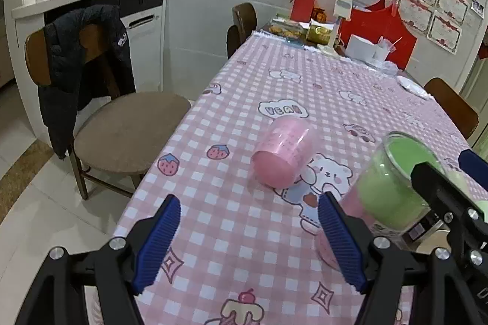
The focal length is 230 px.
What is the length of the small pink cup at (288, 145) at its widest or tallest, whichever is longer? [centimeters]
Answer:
Roughly 9 centimeters
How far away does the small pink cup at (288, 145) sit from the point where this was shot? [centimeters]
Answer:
Roughly 24 centimeters
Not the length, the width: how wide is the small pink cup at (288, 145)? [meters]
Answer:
Roughly 0.06 meters
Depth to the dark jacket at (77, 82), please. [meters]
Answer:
Roughly 0.61 meters
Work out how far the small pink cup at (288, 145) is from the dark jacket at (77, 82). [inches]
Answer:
Roughly 30 inches
